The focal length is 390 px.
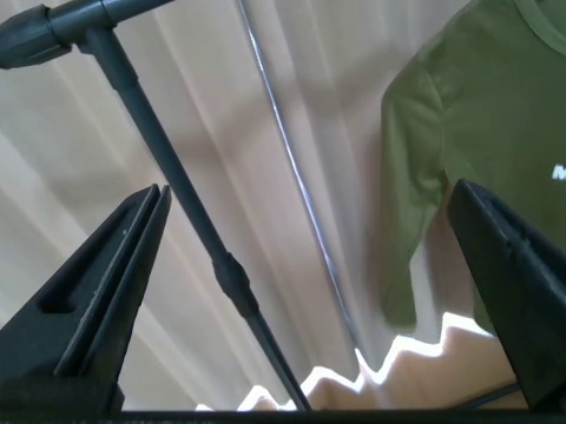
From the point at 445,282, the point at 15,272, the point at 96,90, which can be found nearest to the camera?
the point at 96,90

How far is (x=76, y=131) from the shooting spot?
0.480 metres

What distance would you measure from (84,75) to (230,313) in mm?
509

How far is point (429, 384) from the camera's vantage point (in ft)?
3.201

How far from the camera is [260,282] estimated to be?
0.740 meters

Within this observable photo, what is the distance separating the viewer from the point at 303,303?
810 millimetres

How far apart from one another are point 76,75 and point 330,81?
12.54 inches

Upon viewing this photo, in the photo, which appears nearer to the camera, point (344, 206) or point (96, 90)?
point (96, 90)

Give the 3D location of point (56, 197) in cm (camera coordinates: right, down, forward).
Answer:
(-32.5, -2.1, 53.8)

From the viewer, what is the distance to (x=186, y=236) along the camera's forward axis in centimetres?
62.2

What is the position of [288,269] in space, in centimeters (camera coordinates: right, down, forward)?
(1.0, 10.9, 73.4)

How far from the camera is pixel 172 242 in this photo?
627mm

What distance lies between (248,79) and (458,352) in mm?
914

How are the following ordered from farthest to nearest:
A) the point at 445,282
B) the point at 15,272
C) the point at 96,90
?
the point at 445,282 → the point at 15,272 → the point at 96,90

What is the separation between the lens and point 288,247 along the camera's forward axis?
0.693 metres

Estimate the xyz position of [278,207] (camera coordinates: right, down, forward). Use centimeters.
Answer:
(-0.7, -0.8, 62.8)

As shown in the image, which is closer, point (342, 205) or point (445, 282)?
point (342, 205)

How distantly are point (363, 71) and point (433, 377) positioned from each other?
825 mm

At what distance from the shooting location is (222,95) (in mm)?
495

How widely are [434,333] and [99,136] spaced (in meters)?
0.938

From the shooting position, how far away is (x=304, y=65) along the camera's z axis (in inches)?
19.40

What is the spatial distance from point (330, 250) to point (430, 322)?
459mm

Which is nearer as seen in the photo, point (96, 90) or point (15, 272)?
point (96, 90)
